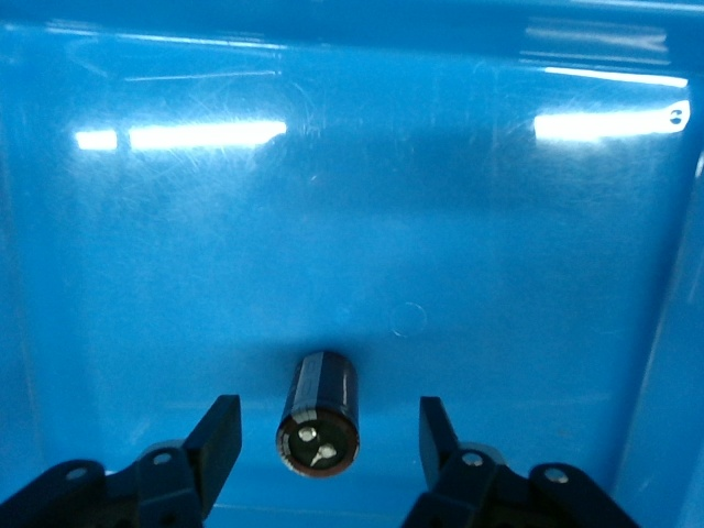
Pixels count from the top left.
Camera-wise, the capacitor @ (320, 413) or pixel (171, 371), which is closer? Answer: The capacitor @ (320, 413).
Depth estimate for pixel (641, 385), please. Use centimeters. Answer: 20.0 centimeters.
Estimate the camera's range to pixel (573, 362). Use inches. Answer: 7.8 inches.
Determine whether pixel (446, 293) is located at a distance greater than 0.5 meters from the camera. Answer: No.
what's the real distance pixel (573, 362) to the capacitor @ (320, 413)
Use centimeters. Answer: 12.2 centimeters.
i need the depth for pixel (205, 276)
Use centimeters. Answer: 18.4 centimeters.
